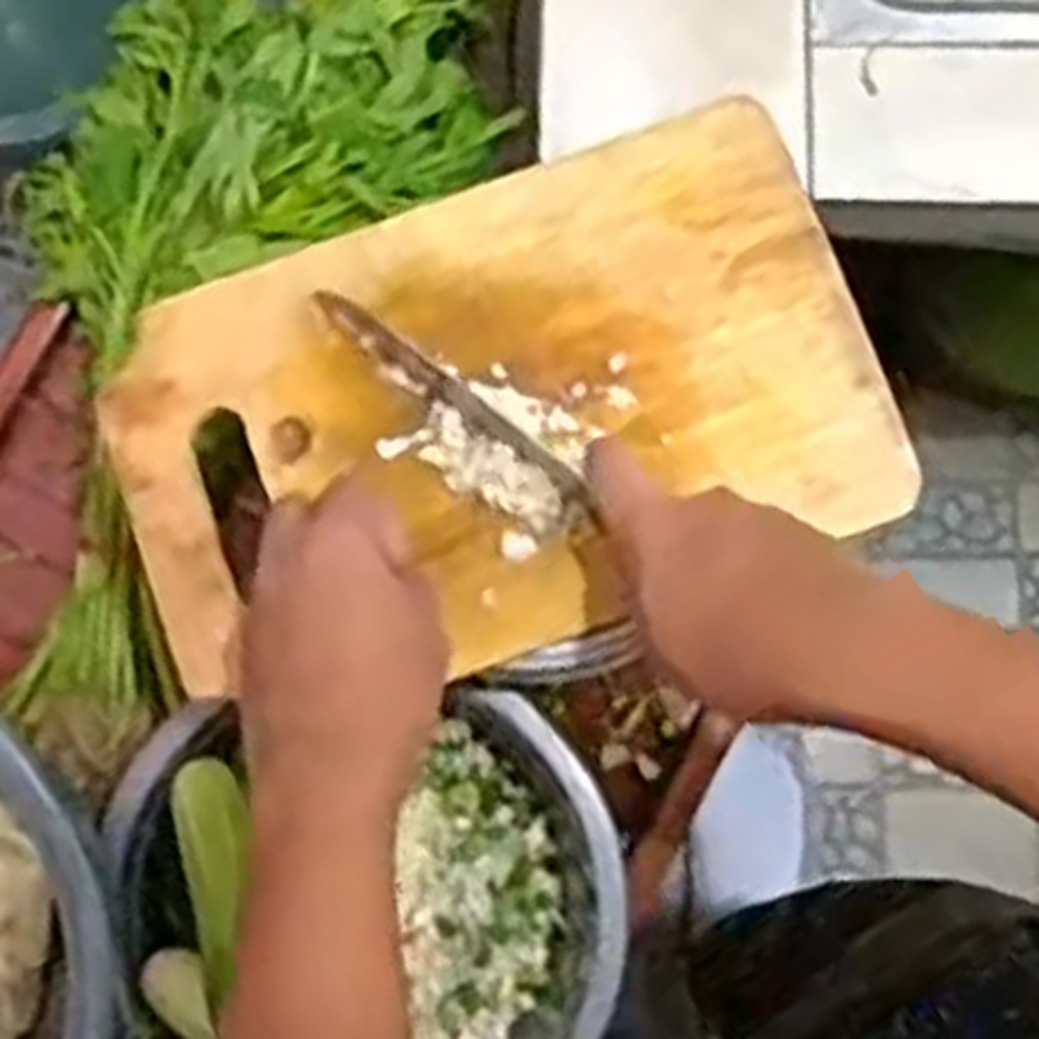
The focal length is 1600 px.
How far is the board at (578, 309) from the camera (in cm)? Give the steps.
Edge pixels: (138, 549), (852, 292)
True span ~ 29.6 cm
Span in pixels = sqrt((852 - 138)**2 + (549 - 292)**2) = 759 px
Depth = focal length * true span / span in pixels = 1600 * 29.6 / 759 = 62.4 cm
